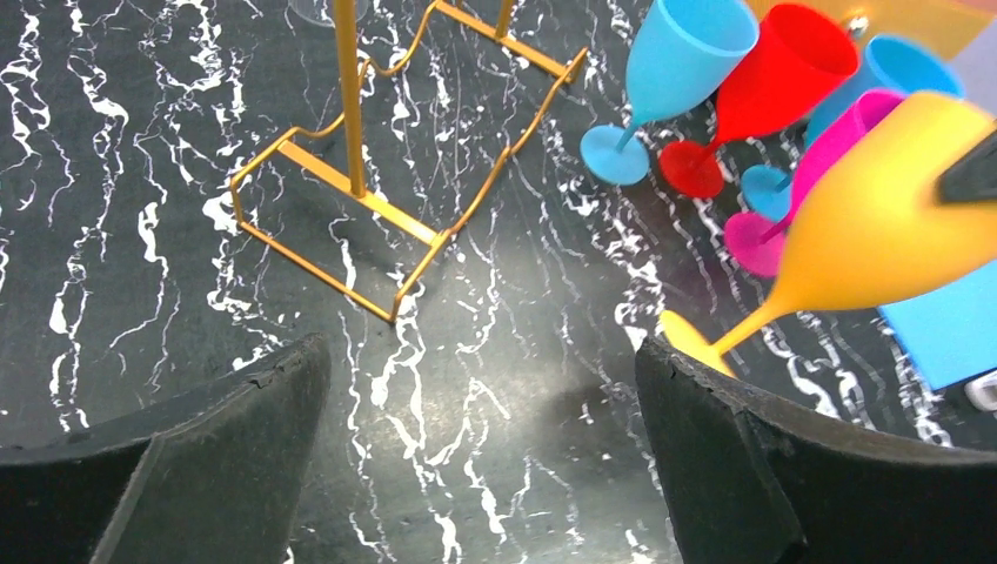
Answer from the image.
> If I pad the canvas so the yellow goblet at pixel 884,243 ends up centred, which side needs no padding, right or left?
left
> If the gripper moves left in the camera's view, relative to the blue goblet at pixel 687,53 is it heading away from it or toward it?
away from it
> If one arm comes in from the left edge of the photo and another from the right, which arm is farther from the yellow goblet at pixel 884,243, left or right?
left
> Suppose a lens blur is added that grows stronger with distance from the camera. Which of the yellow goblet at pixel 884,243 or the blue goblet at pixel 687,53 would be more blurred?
the blue goblet
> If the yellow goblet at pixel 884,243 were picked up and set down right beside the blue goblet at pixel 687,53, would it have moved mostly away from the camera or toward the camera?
away from the camera
